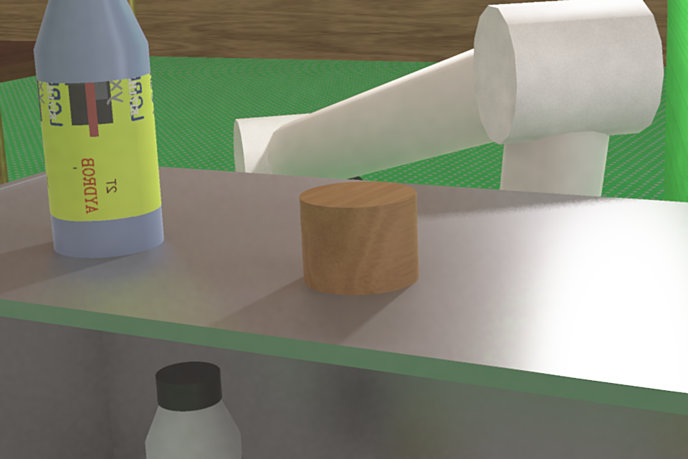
depth diff the spot at pixel [499, 146] - the spot at pixel [580, 284]: 220.0cm
depth reading for the spot at pixel [236, 164]: 103.1cm
depth to the spot at pixel [371, 174]: 242.7cm
